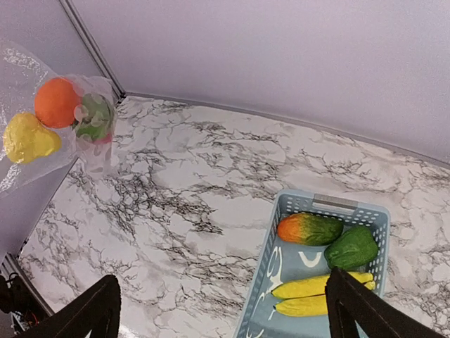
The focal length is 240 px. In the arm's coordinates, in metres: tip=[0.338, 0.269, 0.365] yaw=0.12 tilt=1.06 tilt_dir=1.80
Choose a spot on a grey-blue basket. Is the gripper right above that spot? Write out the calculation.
Grey-blue basket: at (285, 262)
Spot straight below the gripper: (260, 304)
Error right in the picture ~ 0.050 m
Error up in the picture ~ 0.076 m
Picture right, in the arm's axes = (cos(yaw), sin(yaw)) = (cos(0.12), sin(0.12)) = (0.993, 0.120)
Picture up, in the arm's axes = (-sin(yaw), cos(yaw)) = (-0.120, 0.993)
Move = error right * picture right + error up * picture up = 0.050 * (0.993, 0.120) + 0.076 * (-0.120, 0.993) = (0.041, 0.081) m
Target = tip + move = (0.338, 0.269) + (0.041, 0.081) = (0.379, 0.350) m
Length of the move = sqrt(0.041**2 + 0.081**2) = 0.091 m
Lined up (within 0.02 m)? 0.091 >= 0.02, so no
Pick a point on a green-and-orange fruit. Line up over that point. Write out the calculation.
Green-and-orange fruit: at (306, 229)
Spot straight below the gripper: (260, 304)
Error right in the picture ~ 0.092 m
Error up in the picture ~ 0.119 m
Picture right, in the arm's axes = (cos(yaw), sin(yaw)) = (cos(0.12), sin(0.12)) = (0.993, 0.120)
Picture up, in the arm's axes = (-sin(yaw), cos(yaw)) = (-0.120, 0.993)
Move = error right * picture right + error up * picture up = 0.092 * (0.993, 0.120) + 0.119 * (-0.120, 0.993) = (0.077, 0.129) m
Target = tip + move = (0.338, 0.269) + (0.077, 0.129) = (0.415, 0.398) m
Length of the move = sqrt(0.077**2 + 0.129**2) = 0.150 m
Already lined up (within 0.02 m)? 0.150 >= 0.02, so no
